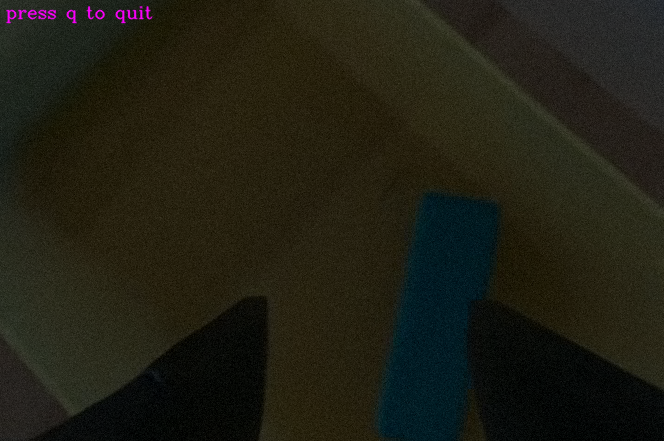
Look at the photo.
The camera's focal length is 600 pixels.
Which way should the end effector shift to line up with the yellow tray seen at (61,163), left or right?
Left

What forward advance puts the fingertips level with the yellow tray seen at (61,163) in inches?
About 4.3 inches

